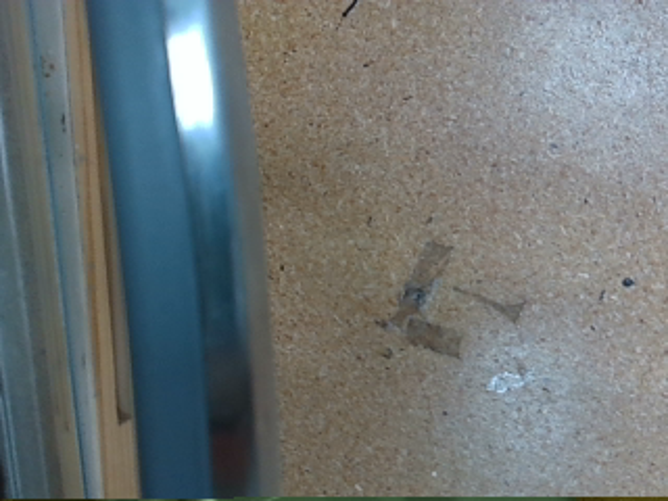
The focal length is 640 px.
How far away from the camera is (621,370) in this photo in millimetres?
251

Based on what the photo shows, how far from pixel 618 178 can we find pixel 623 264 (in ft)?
0.108

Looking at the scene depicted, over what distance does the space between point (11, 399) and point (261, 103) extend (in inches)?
5.77

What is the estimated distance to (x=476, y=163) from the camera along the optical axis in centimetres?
25.5

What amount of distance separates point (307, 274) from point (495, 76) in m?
0.111

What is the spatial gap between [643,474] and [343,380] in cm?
12.5

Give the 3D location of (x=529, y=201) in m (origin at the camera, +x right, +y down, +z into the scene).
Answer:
(0.073, -0.019, 0.252)

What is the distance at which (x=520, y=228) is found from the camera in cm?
25.3

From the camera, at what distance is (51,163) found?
216 mm

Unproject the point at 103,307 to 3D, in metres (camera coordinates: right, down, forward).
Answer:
(-0.088, 0.021, 0.235)

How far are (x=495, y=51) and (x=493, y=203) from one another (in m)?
0.059

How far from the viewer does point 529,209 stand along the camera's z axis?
0.252 meters

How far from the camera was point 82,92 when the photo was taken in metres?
0.224

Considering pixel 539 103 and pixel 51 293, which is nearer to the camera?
pixel 51 293

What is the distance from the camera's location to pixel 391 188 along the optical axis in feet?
0.863

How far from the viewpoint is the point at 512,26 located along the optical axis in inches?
9.72

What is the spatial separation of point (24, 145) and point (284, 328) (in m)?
0.125

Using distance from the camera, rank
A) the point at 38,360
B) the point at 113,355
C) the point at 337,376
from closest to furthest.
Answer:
1. the point at 38,360
2. the point at 113,355
3. the point at 337,376

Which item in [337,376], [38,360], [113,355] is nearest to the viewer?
[38,360]

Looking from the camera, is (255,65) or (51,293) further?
(255,65)

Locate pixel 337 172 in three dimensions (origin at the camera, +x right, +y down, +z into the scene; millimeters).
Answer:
(-3, -32, 267)

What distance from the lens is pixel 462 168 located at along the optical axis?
0.256m
